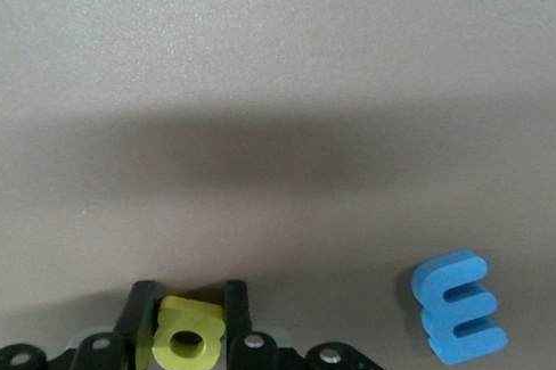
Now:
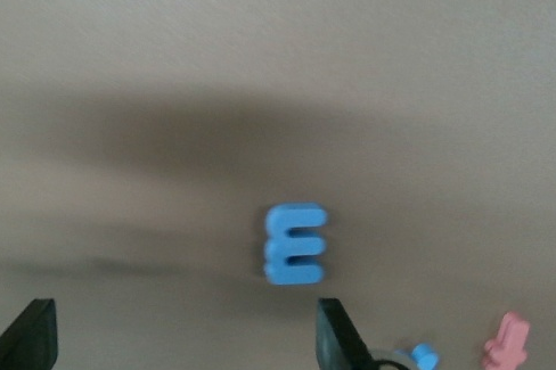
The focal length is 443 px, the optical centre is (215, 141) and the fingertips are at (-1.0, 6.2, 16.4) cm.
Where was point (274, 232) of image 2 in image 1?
[427, 300]
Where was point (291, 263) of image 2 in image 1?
[461, 333]
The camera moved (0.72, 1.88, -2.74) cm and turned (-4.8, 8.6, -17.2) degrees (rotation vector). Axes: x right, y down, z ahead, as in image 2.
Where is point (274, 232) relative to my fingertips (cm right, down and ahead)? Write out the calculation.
Same point in image 1: (427, 300)
Lens distortion: small
Without the rotation = (427, 300) rotated by (4.8, -8.6, 17.2) degrees = (301, 294)
Disparity in y = 294 - 232 = 62 px
Pixels from centre = 294 - 141 = 153 px
Depth = (focal length × move down - pixels from centre × move ahead) / disparity = (443 × 1.88 - 153 × (-2.74)) / 62 = (832.84 - (-419.22)) / 62 = 1252.06 / 62 = 20.2 cm
Right of the camera = (x - centre x) × depth / focal length = (274 - 215) × 20.2 / 443 = 2.7 cm
Down from the camera = (y - centre y) × depth / focal length = (232 - 141) × 20.2 / 443 = 4.1 cm
From the fingertips = (right, down, depth) - fingertips = (2.7, 4.1, 20.2) - (-1.0, 6.2, 16.4) = (3.7, -2.1, 3.8) cm
Would closing now pinch that exact spot? no
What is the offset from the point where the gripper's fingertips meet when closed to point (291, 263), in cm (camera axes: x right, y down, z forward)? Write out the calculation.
Same point in image 1: (461, 333)
Lens distortion: small
Without the rotation = (461, 333) rotated by (4.8, -8.6, 17.2) degrees = (319, 330)
Disparity in y = 330 - 263 = 67 px
Pixels from centre = 330 - 141 = 189 px
Depth = (focal length × move down - pixels from centre × move ahead) / disparity = (443 × 1.88 - 189 × (-2.74)) / 67 = (832.84 - (-517.86)) / 67 = 1350.7 / 67 = 20.2 cm
Right of the camera = (x - centre x) × depth / focal length = (291 - 215) × 20.2 / 443 = 3.5 cm
Down from the camera = (y - centre y) × depth / focal length = (263 - 141) × 20.2 / 443 = 5.6 cm
From the fingertips = (right, down, depth) - fingertips = (3.5, 5.6, 20.2) - (-1.0, 6.2, 16.4) = (4.5, -0.6, 3.8) cm
Would closing now pinch that exact spot? no
